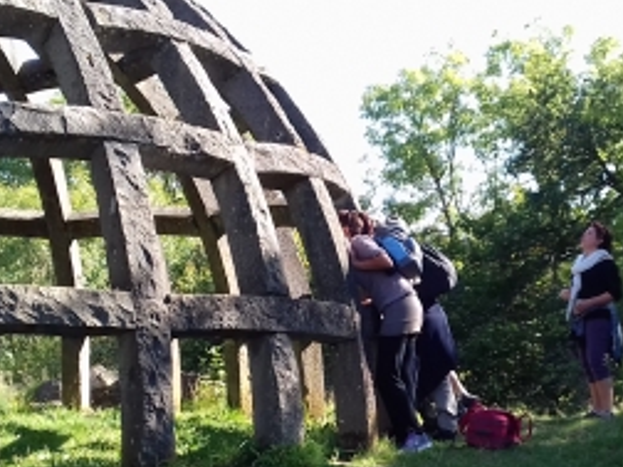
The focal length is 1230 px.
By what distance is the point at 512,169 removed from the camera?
3020 cm

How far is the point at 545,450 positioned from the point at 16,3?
5.00 m

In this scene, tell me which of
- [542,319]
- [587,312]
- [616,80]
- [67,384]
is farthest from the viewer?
[616,80]

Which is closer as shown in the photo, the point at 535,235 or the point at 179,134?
the point at 179,134

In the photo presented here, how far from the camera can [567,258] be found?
1070 inches

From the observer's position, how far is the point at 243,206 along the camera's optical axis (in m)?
9.17

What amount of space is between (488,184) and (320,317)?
32986mm

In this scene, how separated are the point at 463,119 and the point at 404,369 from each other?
3373 centimetres

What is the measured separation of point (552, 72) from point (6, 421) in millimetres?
30810

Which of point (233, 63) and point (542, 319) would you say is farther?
point (542, 319)

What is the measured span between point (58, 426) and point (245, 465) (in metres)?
3.14

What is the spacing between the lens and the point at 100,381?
16005 millimetres

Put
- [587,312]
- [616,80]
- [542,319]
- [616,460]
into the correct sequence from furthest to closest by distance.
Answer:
1. [616,80]
2. [542,319]
3. [587,312]
4. [616,460]

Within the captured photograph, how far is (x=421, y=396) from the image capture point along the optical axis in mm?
10112

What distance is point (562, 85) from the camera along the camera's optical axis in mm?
33643

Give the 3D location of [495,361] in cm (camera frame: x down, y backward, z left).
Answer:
(258, -2429, -370)

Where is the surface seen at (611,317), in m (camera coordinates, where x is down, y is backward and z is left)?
(0.70, -10.14, -2.53)

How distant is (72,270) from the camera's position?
14.1 metres

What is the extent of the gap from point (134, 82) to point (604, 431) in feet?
17.3

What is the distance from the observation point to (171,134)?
887cm

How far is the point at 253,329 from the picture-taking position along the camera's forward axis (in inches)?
335

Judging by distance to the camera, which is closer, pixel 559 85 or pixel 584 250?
pixel 584 250

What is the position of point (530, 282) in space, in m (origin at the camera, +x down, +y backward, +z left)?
(1.07, -26.23, -4.73)
